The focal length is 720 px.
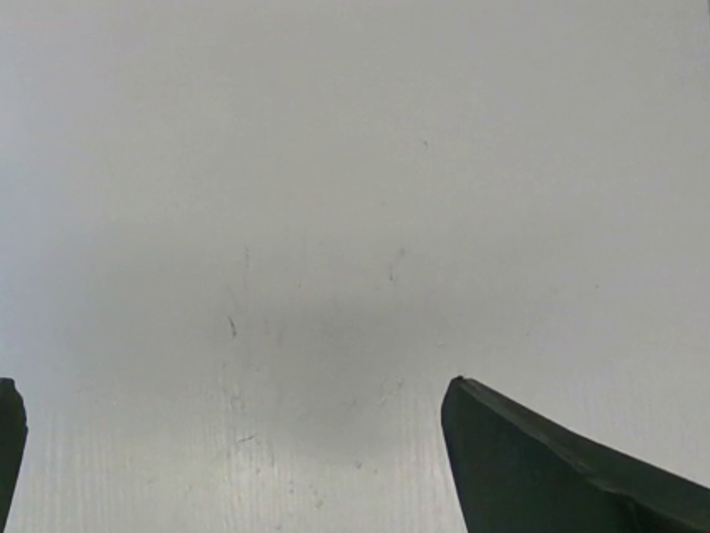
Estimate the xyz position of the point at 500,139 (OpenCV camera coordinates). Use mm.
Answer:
(84, -75, 455)

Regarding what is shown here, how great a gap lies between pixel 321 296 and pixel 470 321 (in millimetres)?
88

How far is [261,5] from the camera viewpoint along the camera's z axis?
46.6 cm

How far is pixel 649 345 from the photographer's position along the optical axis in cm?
43.6

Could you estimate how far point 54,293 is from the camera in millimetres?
430

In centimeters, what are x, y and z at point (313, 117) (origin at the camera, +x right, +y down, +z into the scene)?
(-2.8, -9.2, 45.4)

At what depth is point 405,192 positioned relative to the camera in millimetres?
447

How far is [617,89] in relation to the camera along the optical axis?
18.22 inches

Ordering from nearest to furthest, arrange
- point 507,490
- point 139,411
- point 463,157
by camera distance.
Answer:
point 507,490, point 139,411, point 463,157

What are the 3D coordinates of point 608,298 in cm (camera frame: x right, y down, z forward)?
(14.3, 1.9, 44.0)

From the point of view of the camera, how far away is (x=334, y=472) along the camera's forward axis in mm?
416

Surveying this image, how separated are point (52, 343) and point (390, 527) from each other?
232 mm

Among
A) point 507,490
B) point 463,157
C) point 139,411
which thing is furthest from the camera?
point 463,157

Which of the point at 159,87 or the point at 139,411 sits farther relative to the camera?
the point at 159,87

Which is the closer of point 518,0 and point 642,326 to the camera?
point 642,326

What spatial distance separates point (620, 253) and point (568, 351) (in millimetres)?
65

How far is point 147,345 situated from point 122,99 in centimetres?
16.1

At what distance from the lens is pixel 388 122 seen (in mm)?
455

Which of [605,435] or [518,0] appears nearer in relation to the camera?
[605,435]

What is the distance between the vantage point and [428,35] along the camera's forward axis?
0.465 meters

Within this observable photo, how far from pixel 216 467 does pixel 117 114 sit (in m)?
0.232

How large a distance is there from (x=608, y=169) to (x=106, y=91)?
1.030 feet

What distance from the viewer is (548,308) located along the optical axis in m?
0.438
